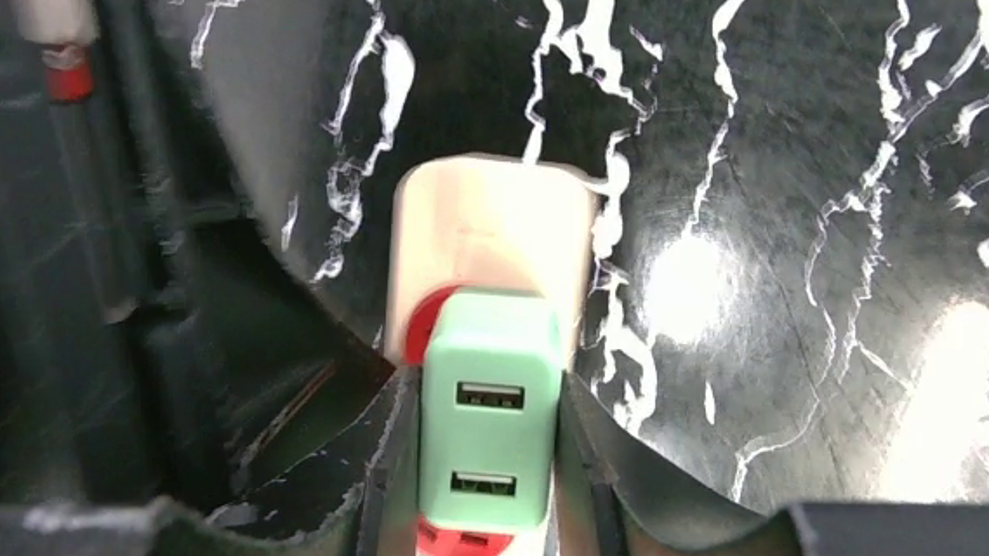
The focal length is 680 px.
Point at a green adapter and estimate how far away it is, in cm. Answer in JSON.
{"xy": [492, 372], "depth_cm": 12.6}
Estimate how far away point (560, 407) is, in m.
0.127
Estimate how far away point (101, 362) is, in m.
0.081
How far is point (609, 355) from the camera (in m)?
0.206
